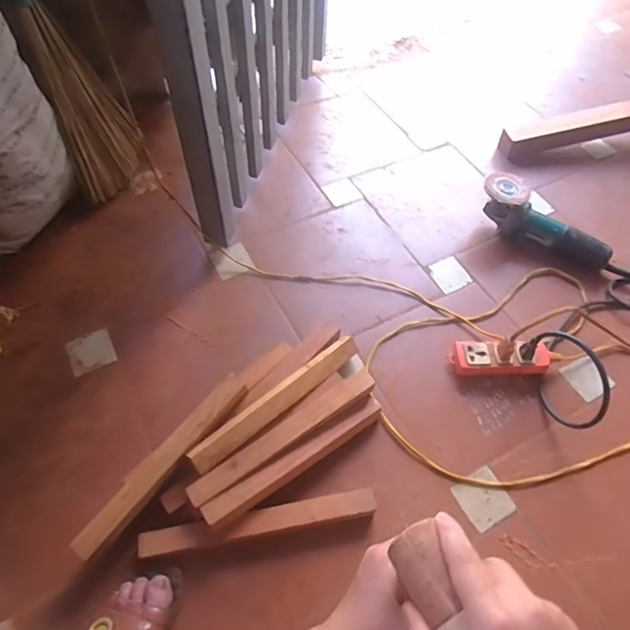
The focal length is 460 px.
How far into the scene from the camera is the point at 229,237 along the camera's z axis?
95.7 cm

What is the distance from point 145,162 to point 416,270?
69.6 centimetres

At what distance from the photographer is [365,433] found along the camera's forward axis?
2.530ft

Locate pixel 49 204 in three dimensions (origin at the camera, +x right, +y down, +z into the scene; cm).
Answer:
(-50.8, -21.0, 89.1)

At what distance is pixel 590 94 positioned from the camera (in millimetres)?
1385

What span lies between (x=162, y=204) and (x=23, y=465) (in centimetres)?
57.4

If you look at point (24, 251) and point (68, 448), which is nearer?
point (68, 448)

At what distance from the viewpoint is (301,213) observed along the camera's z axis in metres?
1.045

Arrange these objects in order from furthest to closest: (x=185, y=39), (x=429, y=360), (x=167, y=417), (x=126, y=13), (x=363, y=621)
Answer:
1. (x=126, y=13)
2. (x=429, y=360)
3. (x=167, y=417)
4. (x=185, y=39)
5. (x=363, y=621)

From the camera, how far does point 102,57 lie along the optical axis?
3.148 feet

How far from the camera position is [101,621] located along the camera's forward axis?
1.891 ft

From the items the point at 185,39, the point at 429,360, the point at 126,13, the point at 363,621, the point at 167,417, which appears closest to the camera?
the point at 363,621

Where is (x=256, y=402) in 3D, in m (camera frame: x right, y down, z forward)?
(-0.095, 0.141, 0.750)

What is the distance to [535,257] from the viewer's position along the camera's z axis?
39.77 inches

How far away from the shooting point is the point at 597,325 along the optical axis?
90.5 cm

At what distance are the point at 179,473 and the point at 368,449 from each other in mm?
298

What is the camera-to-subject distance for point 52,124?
2.927 feet

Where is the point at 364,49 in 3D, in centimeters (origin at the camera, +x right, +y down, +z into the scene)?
(16.0, -85.3, 149.9)

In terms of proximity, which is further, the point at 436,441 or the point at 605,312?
the point at 605,312

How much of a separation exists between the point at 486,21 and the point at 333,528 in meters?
1.814

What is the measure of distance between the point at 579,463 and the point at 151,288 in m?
0.849

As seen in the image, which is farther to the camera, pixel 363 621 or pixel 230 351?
pixel 230 351

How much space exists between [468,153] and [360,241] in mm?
458
